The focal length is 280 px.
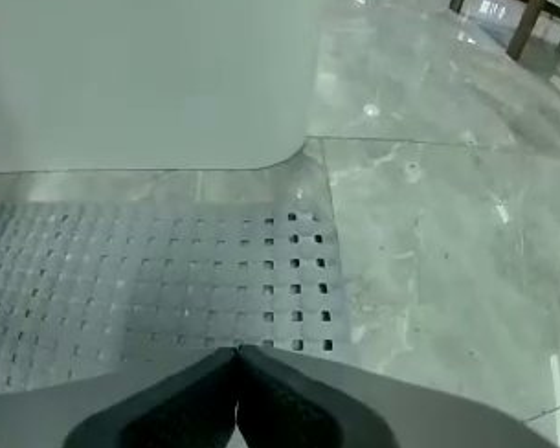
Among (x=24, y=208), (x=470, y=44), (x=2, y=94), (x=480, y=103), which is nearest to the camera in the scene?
(x=2, y=94)

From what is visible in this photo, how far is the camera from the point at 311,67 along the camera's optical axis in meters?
0.28

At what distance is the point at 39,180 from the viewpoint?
34.1cm

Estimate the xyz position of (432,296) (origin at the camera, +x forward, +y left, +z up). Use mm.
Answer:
(283, -165, -79)

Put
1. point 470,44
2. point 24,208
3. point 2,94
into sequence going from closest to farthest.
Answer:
point 2,94
point 24,208
point 470,44

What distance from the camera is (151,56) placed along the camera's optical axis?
0.732 feet

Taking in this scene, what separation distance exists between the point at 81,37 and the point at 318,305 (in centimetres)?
35.7

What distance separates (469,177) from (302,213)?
0.27 m

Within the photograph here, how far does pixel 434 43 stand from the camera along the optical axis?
638mm

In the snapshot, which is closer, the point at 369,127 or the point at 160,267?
the point at 160,267

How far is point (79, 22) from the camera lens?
180mm

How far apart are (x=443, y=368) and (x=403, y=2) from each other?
3.905 feet

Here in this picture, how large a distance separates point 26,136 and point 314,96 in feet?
1.54

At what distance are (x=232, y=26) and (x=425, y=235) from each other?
0.31 m

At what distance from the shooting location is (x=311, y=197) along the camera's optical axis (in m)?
0.34

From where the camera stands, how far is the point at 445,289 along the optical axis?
28.7 centimetres

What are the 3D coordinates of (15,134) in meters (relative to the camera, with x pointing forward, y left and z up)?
(0.282, 0.382, 0.128)

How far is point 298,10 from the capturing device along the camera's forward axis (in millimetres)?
213

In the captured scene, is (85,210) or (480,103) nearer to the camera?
(85,210)

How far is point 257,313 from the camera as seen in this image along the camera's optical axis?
0.26 metres

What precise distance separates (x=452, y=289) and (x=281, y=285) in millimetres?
191

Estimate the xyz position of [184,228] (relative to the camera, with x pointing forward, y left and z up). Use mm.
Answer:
(308, 111, -6)

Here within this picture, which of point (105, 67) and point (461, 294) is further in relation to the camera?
point (461, 294)
